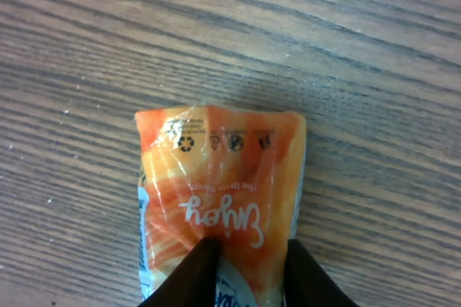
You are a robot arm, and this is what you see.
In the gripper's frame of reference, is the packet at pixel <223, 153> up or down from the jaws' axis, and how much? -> Up by 3.4 centimetres.
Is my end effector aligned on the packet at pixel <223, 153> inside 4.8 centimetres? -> Yes.
